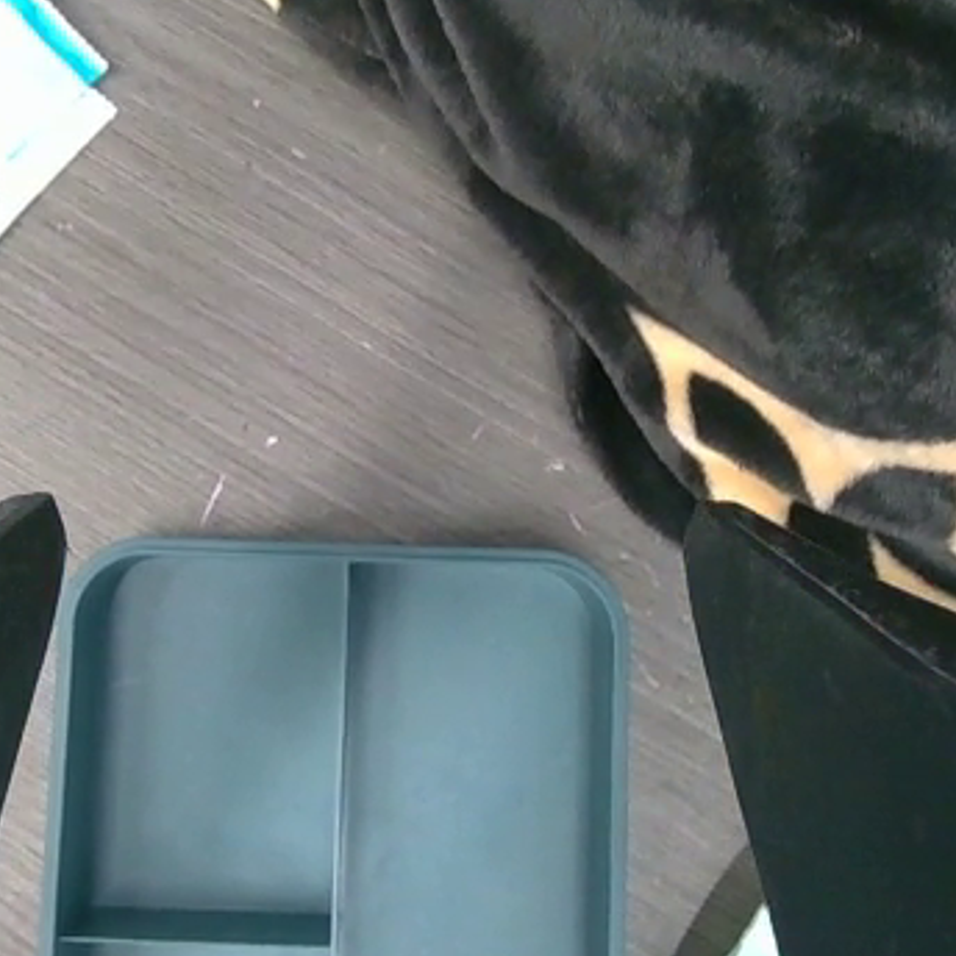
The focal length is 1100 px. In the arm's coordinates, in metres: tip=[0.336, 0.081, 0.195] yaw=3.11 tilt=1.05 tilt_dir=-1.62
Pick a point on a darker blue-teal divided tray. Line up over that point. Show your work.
Darker blue-teal divided tray: at (334, 798)
Spot straight below the gripper: (359, 555)
Gap right in the picture ≈ -0.007 m
Gap up in the picture ≈ -0.070 m
Picture right, in the arm's axes = (cos(yaw), sin(yaw)) = (cos(3.11), sin(3.11)) = (-1.000, 0.032)
Picture up, in the arm's axes = (-sin(yaw), cos(yaw)) = (-0.032, -1.000)
Move = gap right × picture right + gap up × picture up = -0.007 × (-1.000, 0.032) + (-0.070) × (-0.032, -1.000) = (0.009, 0.070) m
New position = tip + move = (0.336, 0.081) + (0.009, 0.070) = (0.345, 0.151) m
Length of the move = √(0.009² + 0.070²) = 0.071 m
Lined up before the move (within 0.02 m)? 0.071 ≥ 0.02, so no
